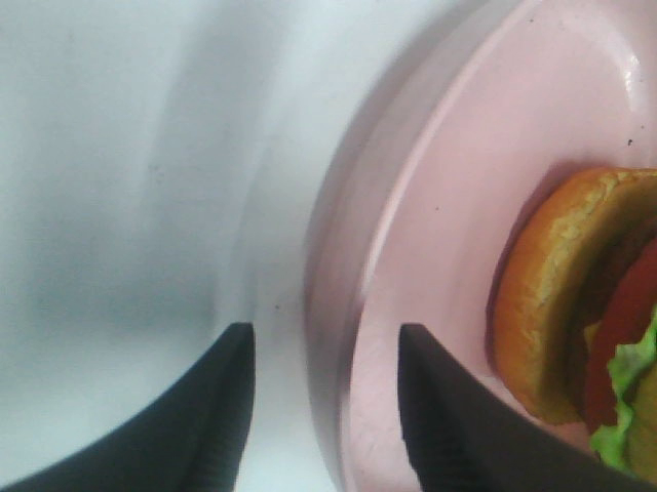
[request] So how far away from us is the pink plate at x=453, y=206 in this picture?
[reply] The pink plate at x=453, y=206 appears at a camera distance of 173mm.
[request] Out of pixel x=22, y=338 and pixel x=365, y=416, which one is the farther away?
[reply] Of the two, pixel x=22, y=338 and pixel x=365, y=416, the farther is pixel x=365, y=416.
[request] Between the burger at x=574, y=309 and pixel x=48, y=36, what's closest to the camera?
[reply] Between pixel x=48, y=36 and the burger at x=574, y=309, the nearer to the camera turns out to be pixel x=48, y=36.
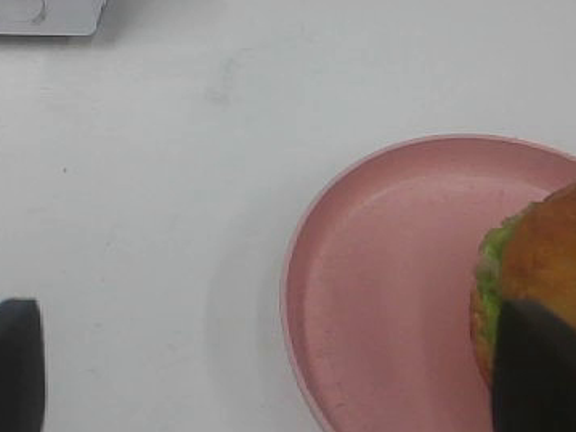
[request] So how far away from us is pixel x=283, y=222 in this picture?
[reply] Pixel x=283, y=222 appears at a camera distance of 439mm.
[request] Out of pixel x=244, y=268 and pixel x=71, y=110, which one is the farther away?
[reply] Of the two, pixel x=244, y=268 and pixel x=71, y=110, the farther is pixel x=71, y=110.
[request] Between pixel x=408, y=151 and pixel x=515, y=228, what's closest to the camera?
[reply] Between pixel x=515, y=228 and pixel x=408, y=151, the nearer to the camera turns out to be pixel x=515, y=228.
